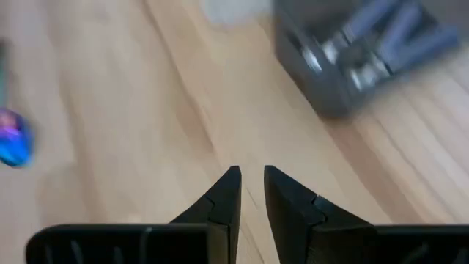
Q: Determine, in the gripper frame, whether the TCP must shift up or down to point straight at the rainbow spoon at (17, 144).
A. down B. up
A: A. down
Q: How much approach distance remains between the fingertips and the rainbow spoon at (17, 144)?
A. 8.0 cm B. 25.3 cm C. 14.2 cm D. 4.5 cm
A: C. 14.2 cm
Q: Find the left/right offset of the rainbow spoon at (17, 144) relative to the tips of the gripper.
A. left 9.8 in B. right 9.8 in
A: A. left 9.8 in
